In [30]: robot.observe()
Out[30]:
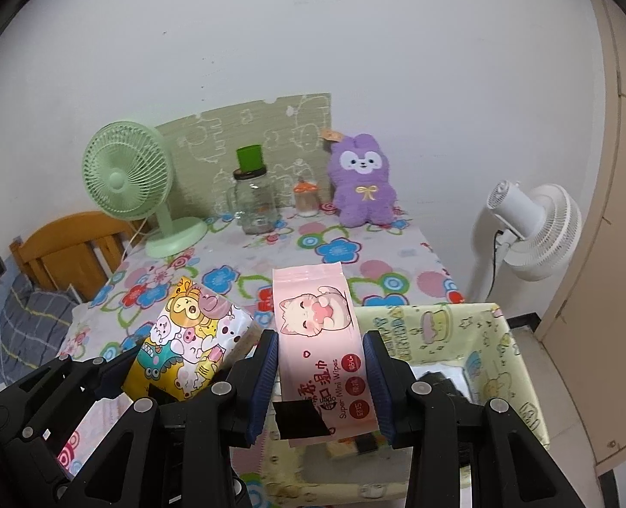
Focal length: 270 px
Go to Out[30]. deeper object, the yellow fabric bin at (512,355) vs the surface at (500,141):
The surface at (500,141).
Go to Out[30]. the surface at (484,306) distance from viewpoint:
21 centimetres.
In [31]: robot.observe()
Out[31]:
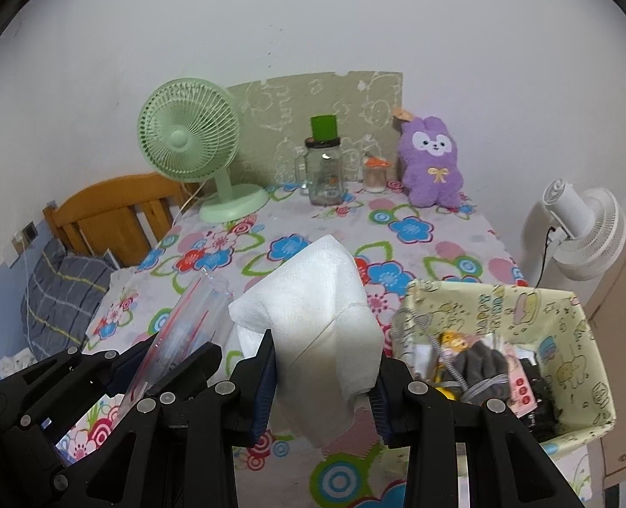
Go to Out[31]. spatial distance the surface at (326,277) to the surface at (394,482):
20 centimetres.
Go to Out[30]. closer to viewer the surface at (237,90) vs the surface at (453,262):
The surface at (237,90).
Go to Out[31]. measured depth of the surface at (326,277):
11 centimetres.
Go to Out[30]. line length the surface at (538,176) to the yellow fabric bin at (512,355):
81 centimetres.
